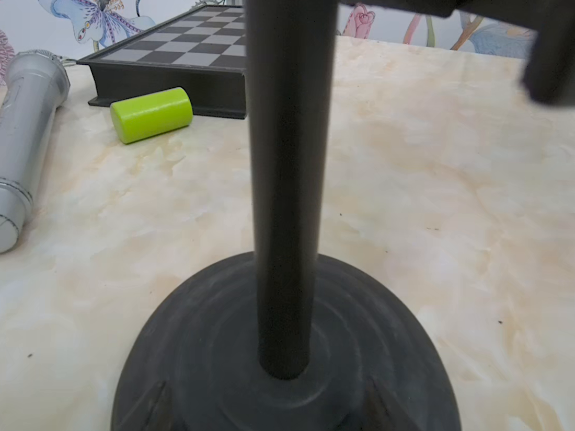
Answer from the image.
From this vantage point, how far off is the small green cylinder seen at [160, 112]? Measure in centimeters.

27.4 cm

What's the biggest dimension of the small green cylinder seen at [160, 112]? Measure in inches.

2.4 in

